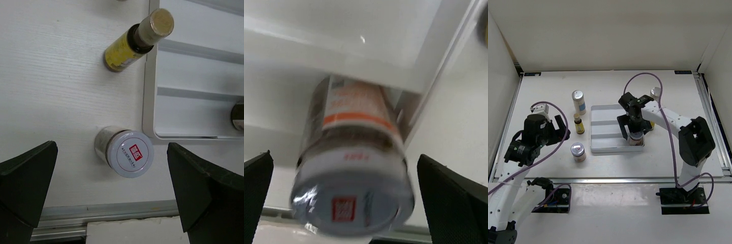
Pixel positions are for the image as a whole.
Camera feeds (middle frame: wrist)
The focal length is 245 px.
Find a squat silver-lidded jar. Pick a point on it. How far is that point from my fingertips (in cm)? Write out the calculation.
Where the fingertips would meet: at (344, 159), depth ~ 14.9 cm
Squat silver-lidded jar: at (353, 160), depth ~ 10.4 cm
Forward = object depth - fingertip depth = 10.4 - 14.9 = -4.5 cm
Right of the fingertips ~ 0.6 cm
Down from the fingertips ~ -0.5 cm
Distance = sqrt(forward**2 + right**2 + down**2) = sqrt((-4.5)**2 + 0.6**2 + (-0.5)**2) = 4.6 cm
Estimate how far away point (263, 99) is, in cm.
19.4
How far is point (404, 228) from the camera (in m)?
0.349
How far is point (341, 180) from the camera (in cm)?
10.5
